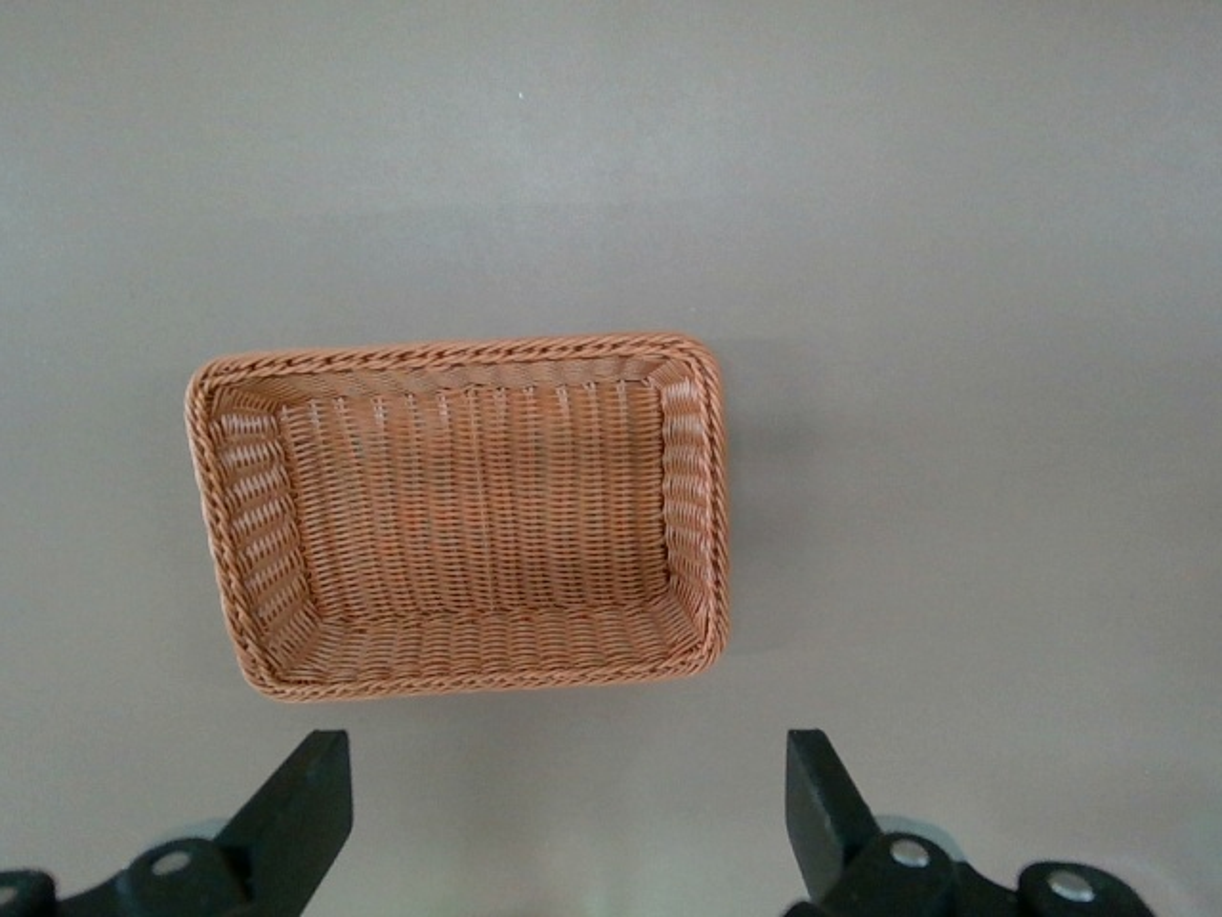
would the brown basket at <493, 514> be more than 550 mm across
Answer yes or no.
Answer:
No
Looking at this picture, how long is the brown basket at <493, 514>?
Answer:
345 mm
Estimate depth: the brown basket at <493, 514>.
Answer:
552 mm
